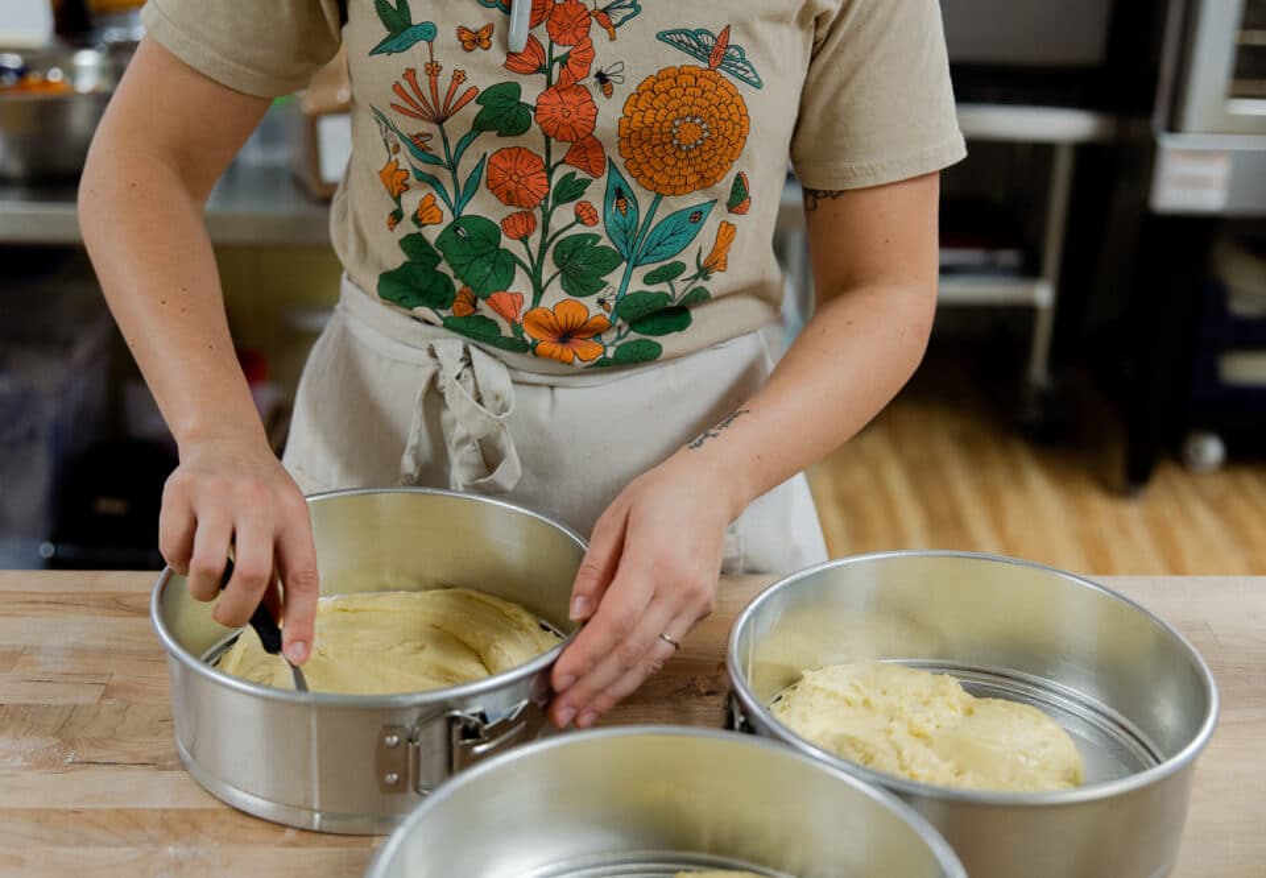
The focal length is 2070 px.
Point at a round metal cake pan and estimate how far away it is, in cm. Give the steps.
Pixel: (1020, 662)
Endpoints: (766, 591), (1190, 781)
Size in pixels = √((1190 − 766)² + (781 − 591)²) = 465 px
Physical size ≈ 25.3 cm
Distance from the camera = focal length × physical size ÷ size in pixels = 2070 × 25.3 ÷ 465 = 112.6 cm
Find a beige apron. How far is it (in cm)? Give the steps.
Pixel: (525, 427)
Endpoints: (300, 388), (802, 475)
Size in pixels = √((802 − 300)² + (475 − 388)²) = 509 px
Physical size ≈ 32.1 cm
Distance from the camera = focal length × physical size ÷ size in pixels = 2070 × 32.1 ÷ 509 = 130.5 cm
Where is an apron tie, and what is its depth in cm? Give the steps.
Pixel: (466, 419)
Endpoints: (455, 339), (475, 491)
Size in pixels = √((475 − 455)² + (491 − 339)²) = 153 px
Physical size ≈ 9.3 cm
Distance from the camera = focal length × physical size ÷ size in pixels = 2070 × 9.3 ÷ 153 = 125.8 cm
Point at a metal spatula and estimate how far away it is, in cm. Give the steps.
Pixel: (267, 632)
Endpoints: (224, 564), (306, 691)
Size in pixels = √((306 − 224)² + (691 − 564)²) = 151 px
Physical size ≈ 7.8 cm
Distance from the camera = focal length × physical size ÷ size in pixels = 2070 × 7.8 ÷ 151 = 106.9 cm
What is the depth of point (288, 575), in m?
1.056
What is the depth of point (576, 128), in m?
1.194
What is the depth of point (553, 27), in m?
1.177
